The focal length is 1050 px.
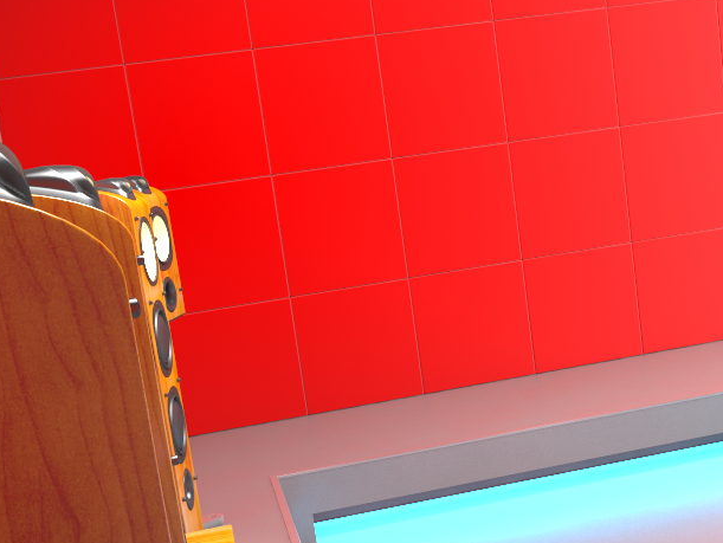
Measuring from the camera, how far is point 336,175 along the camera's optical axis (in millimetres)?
4286

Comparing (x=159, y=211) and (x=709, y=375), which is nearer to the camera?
(x=159, y=211)

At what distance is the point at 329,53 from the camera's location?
13.9ft

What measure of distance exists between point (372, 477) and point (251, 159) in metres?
1.40

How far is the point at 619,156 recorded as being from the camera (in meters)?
4.49

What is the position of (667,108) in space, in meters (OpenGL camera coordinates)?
(1.32, 0.70, -4.51)

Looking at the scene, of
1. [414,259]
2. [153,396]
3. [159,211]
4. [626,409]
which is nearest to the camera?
[153,396]

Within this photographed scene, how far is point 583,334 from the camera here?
4531 millimetres

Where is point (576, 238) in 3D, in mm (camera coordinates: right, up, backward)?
(924, 142, -4490)

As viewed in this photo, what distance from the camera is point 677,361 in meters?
4.37

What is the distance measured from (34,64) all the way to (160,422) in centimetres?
340

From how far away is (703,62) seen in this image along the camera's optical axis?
452cm

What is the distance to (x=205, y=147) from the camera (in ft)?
13.7

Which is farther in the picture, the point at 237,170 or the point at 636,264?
the point at 636,264

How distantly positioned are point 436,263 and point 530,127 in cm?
70

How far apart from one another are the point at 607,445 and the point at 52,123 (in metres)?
2.41

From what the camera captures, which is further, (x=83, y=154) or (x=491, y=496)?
(x=83, y=154)

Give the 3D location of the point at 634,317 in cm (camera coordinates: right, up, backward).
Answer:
(120, -20, -456)

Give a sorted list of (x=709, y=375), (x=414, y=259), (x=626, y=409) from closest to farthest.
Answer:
(x=626, y=409) → (x=709, y=375) → (x=414, y=259)

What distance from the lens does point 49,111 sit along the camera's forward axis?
4073mm

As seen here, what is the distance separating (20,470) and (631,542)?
3.00m

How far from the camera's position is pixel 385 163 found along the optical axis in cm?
432

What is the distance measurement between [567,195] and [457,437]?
1.30 metres
